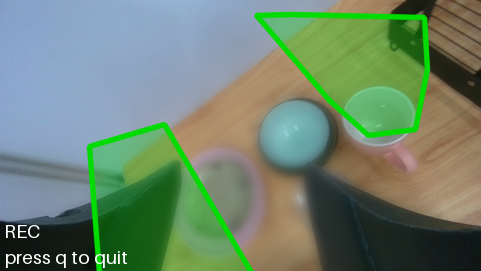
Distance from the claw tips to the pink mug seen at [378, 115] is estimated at 0.286 metres.
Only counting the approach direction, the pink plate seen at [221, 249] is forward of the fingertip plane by 0.042 metres.
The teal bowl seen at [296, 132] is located 0.301 metres from the end effector's fingertips.
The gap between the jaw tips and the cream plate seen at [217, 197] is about 0.347 metres.
